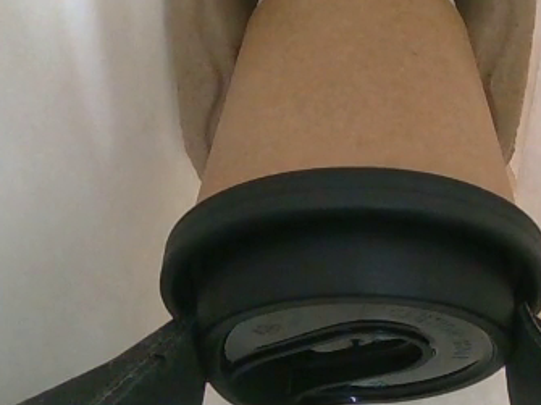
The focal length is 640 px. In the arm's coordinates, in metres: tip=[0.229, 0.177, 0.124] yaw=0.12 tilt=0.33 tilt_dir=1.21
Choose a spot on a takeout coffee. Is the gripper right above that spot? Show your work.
Takeout coffee: pixel (349, 91)
Going straight down, the gripper lands at: (359, 324)
Gap right in the picture ~ 0.003 m
Gap up in the picture ~ 0.046 m
Picture right, in the arm's axes = (cos(yaw), sin(yaw)) = (cos(0.12), sin(0.12)) = (0.993, 0.120)
Picture up, in the arm's axes = (-sin(yaw), cos(yaw)) = (-0.120, 0.993)
Move = gap right * picture right + gap up * picture up = 0.003 * (0.993, 0.120) + 0.046 * (-0.120, 0.993) = (-0.003, 0.046) m
Target = tip + move = (0.229, 0.177) + (-0.003, 0.046) = (0.226, 0.223) m
Distance to move = sqrt((-0.003)**2 + 0.046**2) = 0.046 m
Lined up (within 0.02 m)? 0.046 >= 0.02, so no
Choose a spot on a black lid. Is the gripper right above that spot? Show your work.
Black lid: pixel (351, 276)
Going straight down, the gripper lands at: (359, 324)
Gap right in the picture ~ -0.004 m
Gap up in the picture ~ 0.028 m
Picture right, in the arm's axes = (cos(yaw), sin(yaw)) = (cos(0.12), sin(0.12)) = (0.993, 0.120)
Picture up, in the arm's axes = (-sin(yaw), cos(yaw)) = (-0.120, 0.993)
Move = gap right * picture right + gap up * picture up = -0.004 * (0.993, 0.120) + 0.028 * (-0.120, 0.993) = (-0.007, 0.027) m
Target = tip + move = (0.229, 0.177) + (-0.007, 0.027) = (0.222, 0.204) m
Distance to move = sqrt((-0.007)**2 + 0.027**2) = 0.028 m
Lined up (within 0.02 m)? 0.028 >= 0.02, so no
